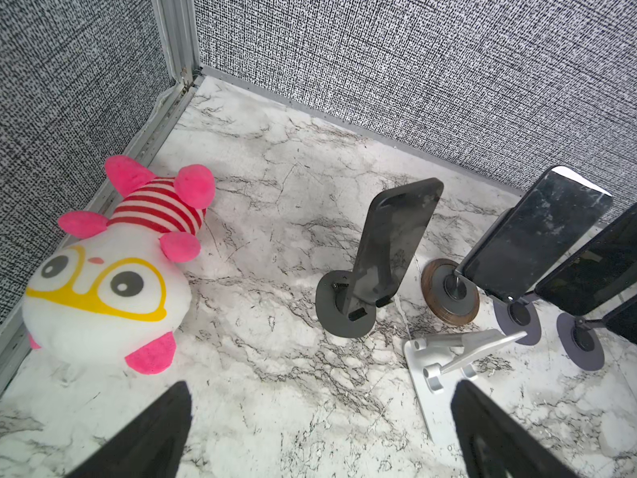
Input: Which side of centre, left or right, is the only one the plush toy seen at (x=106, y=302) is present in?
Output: left
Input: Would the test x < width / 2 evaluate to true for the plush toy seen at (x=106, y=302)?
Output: yes
